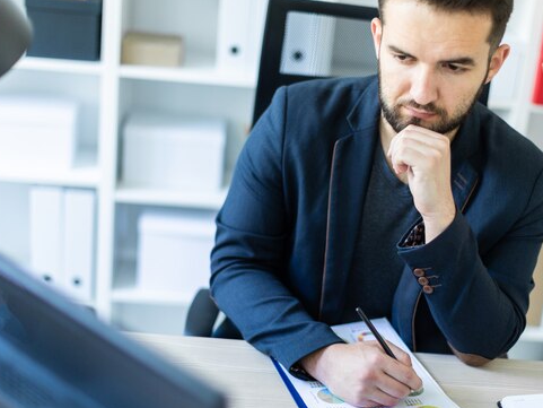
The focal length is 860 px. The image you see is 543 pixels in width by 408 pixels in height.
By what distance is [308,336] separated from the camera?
50.0 inches

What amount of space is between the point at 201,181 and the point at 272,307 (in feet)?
3.98

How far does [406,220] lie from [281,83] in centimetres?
41

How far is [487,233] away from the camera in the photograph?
1436 millimetres

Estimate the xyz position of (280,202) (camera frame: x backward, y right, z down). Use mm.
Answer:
(-1498, 16, -2)

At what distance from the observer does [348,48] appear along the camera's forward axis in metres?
1.75

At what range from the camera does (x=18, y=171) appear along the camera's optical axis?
8.07ft

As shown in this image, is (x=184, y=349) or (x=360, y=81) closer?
(x=184, y=349)

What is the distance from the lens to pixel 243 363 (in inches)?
49.8

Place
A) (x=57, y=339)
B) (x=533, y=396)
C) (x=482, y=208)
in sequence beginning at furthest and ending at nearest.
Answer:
(x=482, y=208)
(x=533, y=396)
(x=57, y=339)

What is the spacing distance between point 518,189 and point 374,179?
25 centimetres

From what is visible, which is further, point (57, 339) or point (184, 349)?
point (184, 349)

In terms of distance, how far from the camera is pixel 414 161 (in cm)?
132

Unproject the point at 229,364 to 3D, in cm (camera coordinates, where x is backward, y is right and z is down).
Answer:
(-126, -6, 24)

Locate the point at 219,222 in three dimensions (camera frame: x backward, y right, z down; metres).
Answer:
(-1.51, -0.09, 0.03)

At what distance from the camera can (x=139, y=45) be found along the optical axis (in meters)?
2.42

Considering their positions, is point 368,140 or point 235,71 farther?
point 235,71

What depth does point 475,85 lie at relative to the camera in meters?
1.39

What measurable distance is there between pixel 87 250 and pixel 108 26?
2.14ft

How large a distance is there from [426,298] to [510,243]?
186 millimetres

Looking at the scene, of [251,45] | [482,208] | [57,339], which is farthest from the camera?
[251,45]

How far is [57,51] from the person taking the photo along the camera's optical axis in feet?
7.79

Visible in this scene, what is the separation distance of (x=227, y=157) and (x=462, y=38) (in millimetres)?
1499
